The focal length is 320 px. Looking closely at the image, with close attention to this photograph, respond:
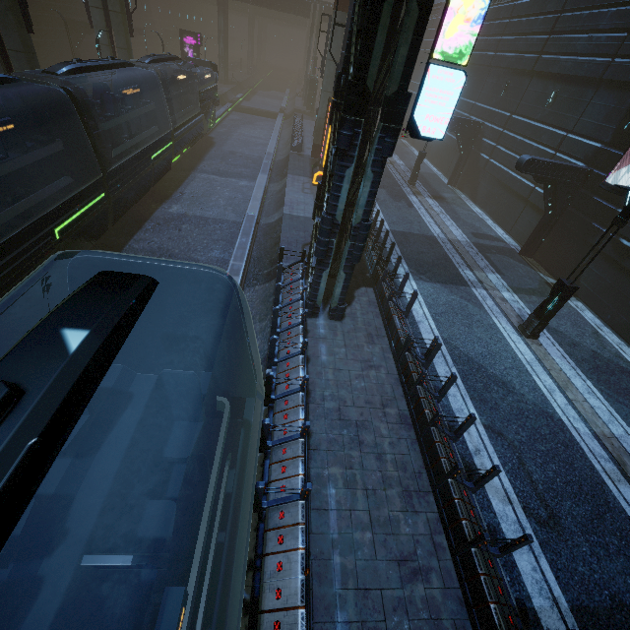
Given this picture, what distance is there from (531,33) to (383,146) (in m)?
23.1

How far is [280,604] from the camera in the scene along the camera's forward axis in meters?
4.87

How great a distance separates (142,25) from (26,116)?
57.3m

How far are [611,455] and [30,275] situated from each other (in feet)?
56.2

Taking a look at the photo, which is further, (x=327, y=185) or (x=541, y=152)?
(x=541, y=152)

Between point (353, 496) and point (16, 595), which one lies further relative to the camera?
point (353, 496)

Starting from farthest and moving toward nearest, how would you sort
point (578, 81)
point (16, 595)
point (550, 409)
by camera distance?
1. point (578, 81)
2. point (550, 409)
3. point (16, 595)

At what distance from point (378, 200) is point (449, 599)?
20458 millimetres

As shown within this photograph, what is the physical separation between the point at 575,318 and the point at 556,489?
949 centimetres

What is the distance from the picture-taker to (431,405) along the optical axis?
830cm

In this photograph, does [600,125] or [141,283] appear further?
[600,125]

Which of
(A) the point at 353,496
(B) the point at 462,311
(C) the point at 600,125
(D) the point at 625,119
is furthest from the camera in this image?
(C) the point at 600,125

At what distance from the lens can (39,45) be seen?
3008cm

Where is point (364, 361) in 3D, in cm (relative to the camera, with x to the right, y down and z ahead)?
(155, 146, 981)

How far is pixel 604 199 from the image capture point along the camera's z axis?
48.6 ft

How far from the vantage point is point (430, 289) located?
45.1ft

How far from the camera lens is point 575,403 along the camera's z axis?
10016 mm

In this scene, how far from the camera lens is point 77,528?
308 centimetres

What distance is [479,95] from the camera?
25781mm

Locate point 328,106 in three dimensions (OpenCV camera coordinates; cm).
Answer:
(86, -1345, 2034)

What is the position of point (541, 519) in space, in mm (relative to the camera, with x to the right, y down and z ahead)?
(5107, 4597, 7090)

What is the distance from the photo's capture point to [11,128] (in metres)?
8.02

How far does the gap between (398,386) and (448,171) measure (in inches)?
1077
